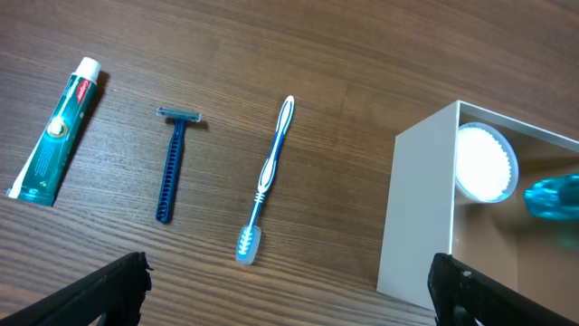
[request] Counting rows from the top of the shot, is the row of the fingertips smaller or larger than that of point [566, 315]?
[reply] smaller
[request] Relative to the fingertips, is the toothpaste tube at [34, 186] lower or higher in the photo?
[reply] higher
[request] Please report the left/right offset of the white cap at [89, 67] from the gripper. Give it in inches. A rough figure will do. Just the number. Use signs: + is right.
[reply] -8
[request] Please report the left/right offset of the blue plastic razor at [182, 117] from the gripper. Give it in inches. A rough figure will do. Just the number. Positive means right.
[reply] -4
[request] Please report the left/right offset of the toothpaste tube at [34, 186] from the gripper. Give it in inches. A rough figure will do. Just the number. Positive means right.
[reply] -9
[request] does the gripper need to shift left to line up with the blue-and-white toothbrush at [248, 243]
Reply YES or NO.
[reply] YES
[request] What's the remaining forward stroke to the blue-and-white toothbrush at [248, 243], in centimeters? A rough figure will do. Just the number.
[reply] 14
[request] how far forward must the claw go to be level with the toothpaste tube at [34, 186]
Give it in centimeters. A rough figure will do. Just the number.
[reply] 15
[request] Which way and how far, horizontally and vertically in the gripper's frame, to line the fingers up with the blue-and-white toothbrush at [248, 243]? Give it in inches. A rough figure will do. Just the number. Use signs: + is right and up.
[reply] [-2, -5]
